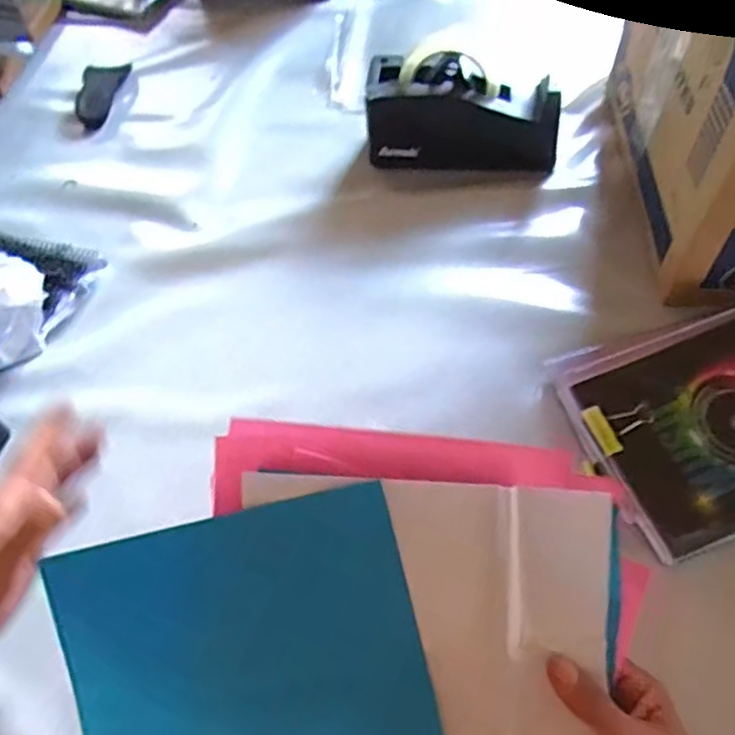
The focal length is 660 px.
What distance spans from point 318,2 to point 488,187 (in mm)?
424

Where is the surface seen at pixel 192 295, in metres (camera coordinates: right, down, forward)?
(-0.171, -0.070, 0.646)

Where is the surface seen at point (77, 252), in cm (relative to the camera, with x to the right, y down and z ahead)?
(-29.6, -11.7, 67.6)

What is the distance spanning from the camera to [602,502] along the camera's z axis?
1.183ft

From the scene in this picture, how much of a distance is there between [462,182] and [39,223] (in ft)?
1.506

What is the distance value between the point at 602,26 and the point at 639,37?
251mm

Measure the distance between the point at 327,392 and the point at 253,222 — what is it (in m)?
0.215

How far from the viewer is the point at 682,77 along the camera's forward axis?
53.9 cm

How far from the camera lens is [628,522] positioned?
484 mm

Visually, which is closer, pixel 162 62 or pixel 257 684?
pixel 257 684

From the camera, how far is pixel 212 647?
1.286 ft

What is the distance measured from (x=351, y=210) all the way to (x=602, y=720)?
50.9 centimetres

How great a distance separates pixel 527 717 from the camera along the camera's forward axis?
36.4cm

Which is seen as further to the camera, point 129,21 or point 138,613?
point 129,21

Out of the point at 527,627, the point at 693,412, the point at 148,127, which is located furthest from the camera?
the point at 148,127

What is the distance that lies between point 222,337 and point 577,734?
0.427 metres

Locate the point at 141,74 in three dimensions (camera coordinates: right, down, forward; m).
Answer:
(-0.290, -0.375, 0.847)

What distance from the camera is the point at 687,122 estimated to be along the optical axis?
53.1 cm

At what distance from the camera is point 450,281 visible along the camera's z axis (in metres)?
0.632

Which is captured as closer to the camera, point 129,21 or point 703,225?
point 703,225

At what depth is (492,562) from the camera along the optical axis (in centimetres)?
37.0

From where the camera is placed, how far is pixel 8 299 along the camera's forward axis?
500 millimetres

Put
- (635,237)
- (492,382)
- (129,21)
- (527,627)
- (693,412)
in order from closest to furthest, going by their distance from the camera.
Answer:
(527,627) < (693,412) < (492,382) < (635,237) < (129,21)
